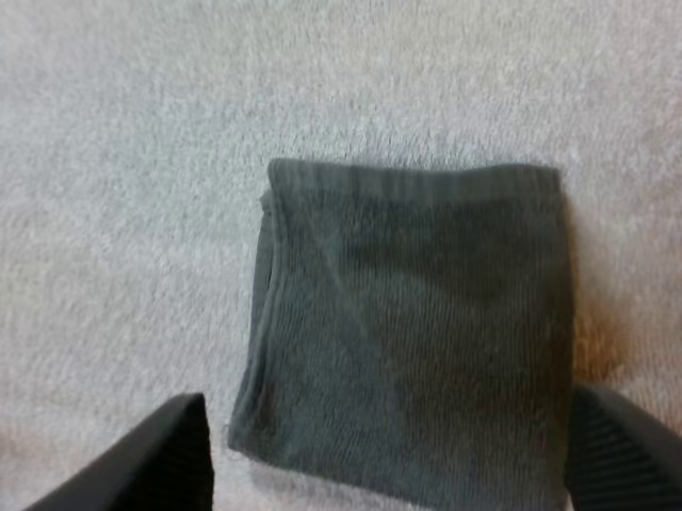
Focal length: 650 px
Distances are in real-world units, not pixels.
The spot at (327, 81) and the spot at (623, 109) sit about 14 centimetres from each other.
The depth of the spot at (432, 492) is 26 centimetres.
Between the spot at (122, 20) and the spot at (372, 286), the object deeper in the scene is the spot at (122, 20).
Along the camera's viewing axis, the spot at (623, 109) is 28 centimetres out.
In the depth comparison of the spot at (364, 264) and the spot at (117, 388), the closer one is the spot at (364, 264).
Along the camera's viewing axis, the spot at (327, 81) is 32 centimetres out.
